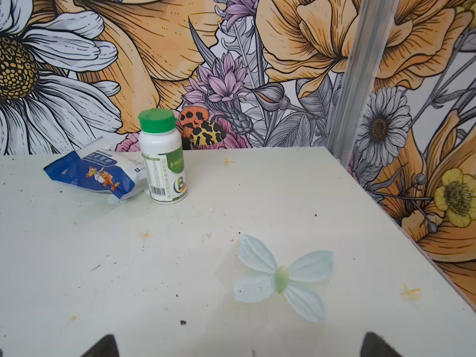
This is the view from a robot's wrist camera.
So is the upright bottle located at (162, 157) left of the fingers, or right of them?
left
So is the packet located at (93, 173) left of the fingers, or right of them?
left
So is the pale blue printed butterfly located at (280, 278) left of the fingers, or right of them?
right
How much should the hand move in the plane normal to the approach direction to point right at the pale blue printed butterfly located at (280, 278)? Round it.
4 cm right, 8 cm down
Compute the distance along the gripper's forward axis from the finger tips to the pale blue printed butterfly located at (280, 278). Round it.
13 cm
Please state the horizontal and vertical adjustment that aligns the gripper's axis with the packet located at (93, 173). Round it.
20 cm left, 2 cm down
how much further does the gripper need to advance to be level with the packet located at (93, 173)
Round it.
24 cm
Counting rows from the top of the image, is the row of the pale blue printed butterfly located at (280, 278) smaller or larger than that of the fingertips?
smaller
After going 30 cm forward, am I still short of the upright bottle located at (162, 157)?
nope
